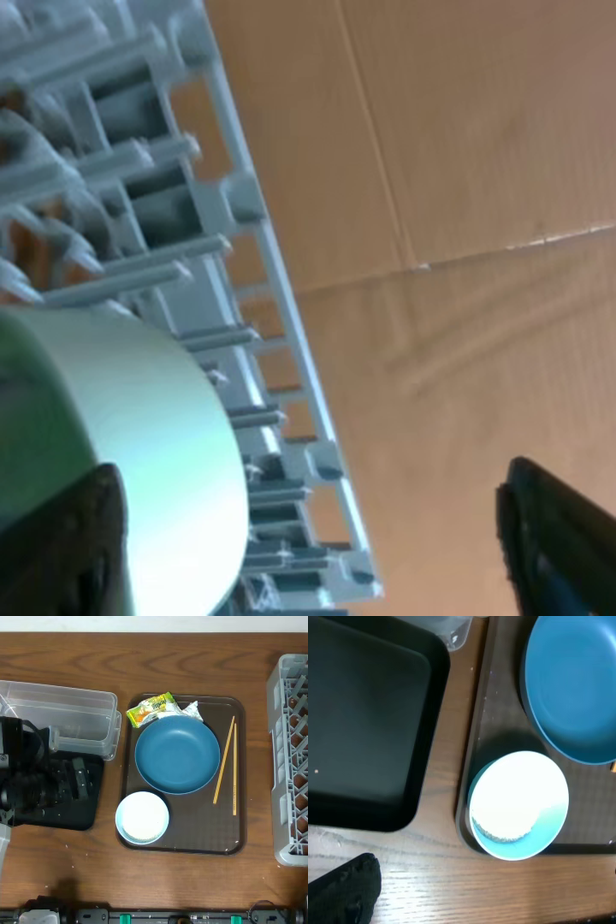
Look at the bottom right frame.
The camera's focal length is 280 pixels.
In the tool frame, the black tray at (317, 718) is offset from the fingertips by 17 cm to the left, 0 cm up and 18 cm forward.
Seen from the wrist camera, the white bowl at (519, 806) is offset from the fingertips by 3 cm to the right.
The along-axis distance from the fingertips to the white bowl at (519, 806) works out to 21 cm.
